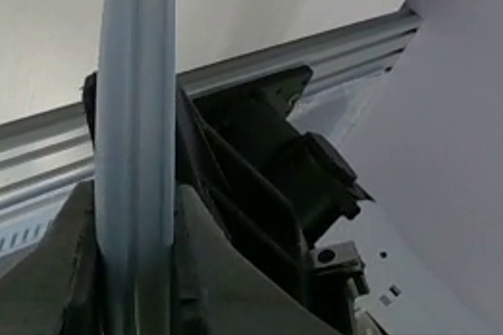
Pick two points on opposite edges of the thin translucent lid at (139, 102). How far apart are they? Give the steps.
Physical size ~ 1.2 cm
Endpoints: (97, 102), (174, 103)
Apparent size = sqrt((174 - 97)**2 + (103 - 102)**2) = 77 px
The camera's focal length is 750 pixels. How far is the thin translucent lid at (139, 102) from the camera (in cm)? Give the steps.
Distance = focal length * physical size / apparent size = 750 * 1.2 / 77 = 11.7 cm
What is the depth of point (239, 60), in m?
0.65
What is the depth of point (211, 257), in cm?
9.4
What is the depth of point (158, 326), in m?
0.12
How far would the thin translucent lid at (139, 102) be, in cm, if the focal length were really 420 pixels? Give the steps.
Distance = focal length * physical size / apparent size = 420 * 1.2 / 77 = 6.5 cm
